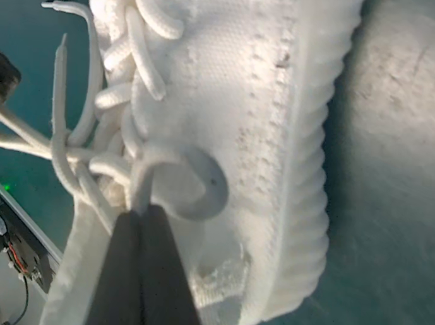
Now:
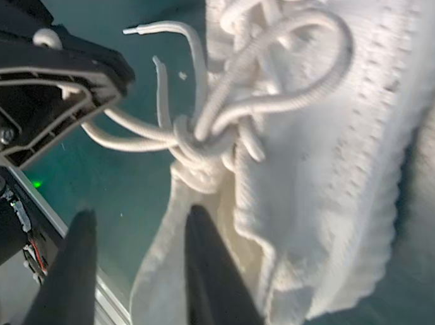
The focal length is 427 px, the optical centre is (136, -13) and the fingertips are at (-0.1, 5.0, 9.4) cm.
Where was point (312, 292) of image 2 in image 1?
[240, 302]
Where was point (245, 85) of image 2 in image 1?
[125, 79]
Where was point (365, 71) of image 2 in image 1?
[253, 47]
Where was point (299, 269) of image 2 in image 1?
[212, 283]
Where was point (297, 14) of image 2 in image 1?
out of view
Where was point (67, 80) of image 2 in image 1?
out of view
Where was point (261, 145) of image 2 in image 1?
[143, 145]
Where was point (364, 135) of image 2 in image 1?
[264, 122]
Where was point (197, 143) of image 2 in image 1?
[76, 150]
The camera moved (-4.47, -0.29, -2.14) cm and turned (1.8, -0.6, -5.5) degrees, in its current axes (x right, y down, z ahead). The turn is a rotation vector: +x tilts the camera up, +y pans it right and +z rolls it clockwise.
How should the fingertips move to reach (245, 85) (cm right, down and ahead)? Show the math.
Same point in image 1: (125, 79)
Lens distortion: small
Corrected for the turn = (125, 79) rotated by (-1.8, 0.6, 5.5) degrees = (120, 92)
Disparity in x = 120 − 245 = -125 px
Pixels from centre = 120 − 136 = -16 px
Depth = (focal length × move right − pixels from centre × move ahead) ÷ disparity = (427 × (-4.47) − (-16) × (-2.14)) ÷ (-125) = (-1908.69 − 34.24) ÷ (-125) = -1942.93 ÷ (-125) = 15.5 cm
Right of the camera ≈ 4.0 cm
Down from the camera ≈ 3.4 cm
Offset = (right, down, depth) − fingertips = (4.0, 3.4, 15.5) − (-0.1, 5.0, 9.4) = (4.1, -1.6, 6.1) cm
If I closed now, would that point be between the fingertips? no
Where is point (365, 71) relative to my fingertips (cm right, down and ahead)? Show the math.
Same point in image 1: (253, 47)
Lens distortion: small
Corrected for the turn = (253, 47) rotated by (-1.8, 0.6, 5.5) degrees = (251, 72)
Disparity in x = 251 − 365 = -114 px
Pixels from centre = 251 − 136 = 115 px
Depth = (focal length × move right − pixels from centre × move ahead) ÷ disparity = (427 × (-4.47) − 115 × (-2.14)) ÷ (-114) = (-1908.69 − (-246.1)) ÷ (-114) = -1662.59 ÷ (-114) = 14.6 cm
Right of the camera ≈ 7.9 cm
Down from the camera ≈ 2.7 cm
Offset = (right, down, depth) − fingertips = (7.9, 2.7, 14.6) − (-0.1, 5.0, 9.4) = (8.0, -2.3, 5.2) cm
If I closed now, would that point be between the fingertips? no
